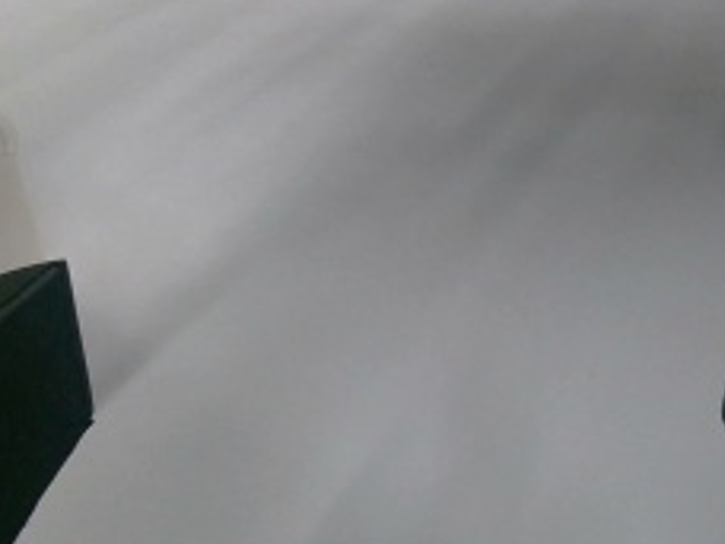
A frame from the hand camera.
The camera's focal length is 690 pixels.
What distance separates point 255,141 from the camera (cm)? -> Maybe 26 cm.
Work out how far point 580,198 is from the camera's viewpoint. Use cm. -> Depth: 24 cm.
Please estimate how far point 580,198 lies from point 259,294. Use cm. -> They're about 12 cm apart.
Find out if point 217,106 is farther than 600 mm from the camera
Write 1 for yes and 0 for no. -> 0
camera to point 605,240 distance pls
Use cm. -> 23 cm or so.
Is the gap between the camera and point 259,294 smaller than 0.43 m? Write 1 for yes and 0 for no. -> 1
